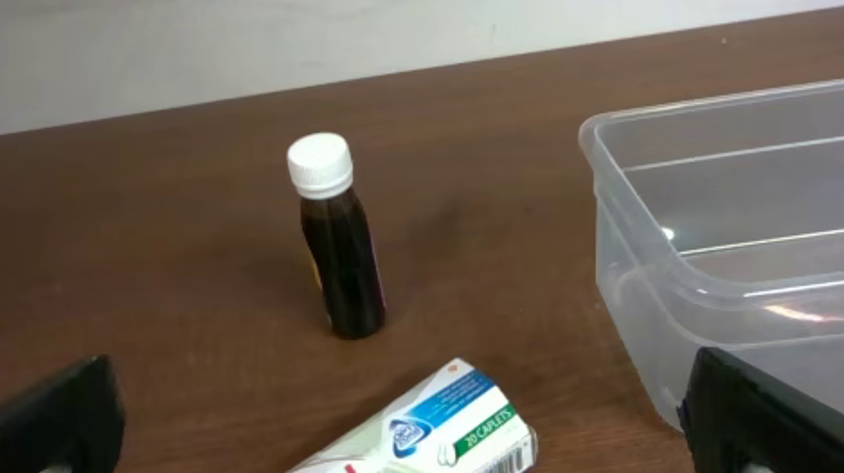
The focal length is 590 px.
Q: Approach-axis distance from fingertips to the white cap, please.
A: Roughly 0.176 meters.
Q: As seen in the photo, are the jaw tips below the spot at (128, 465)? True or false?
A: False.
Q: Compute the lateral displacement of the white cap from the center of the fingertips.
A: Approximately 0.040 meters to the left.
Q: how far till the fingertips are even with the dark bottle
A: 0.176 meters more.
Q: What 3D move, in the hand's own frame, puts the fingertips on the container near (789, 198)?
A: You'd move 0.214 meters to the right, 0.083 meters down and 0.217 meters forward.
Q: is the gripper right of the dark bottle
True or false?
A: True.
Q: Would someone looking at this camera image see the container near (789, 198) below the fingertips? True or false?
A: False.
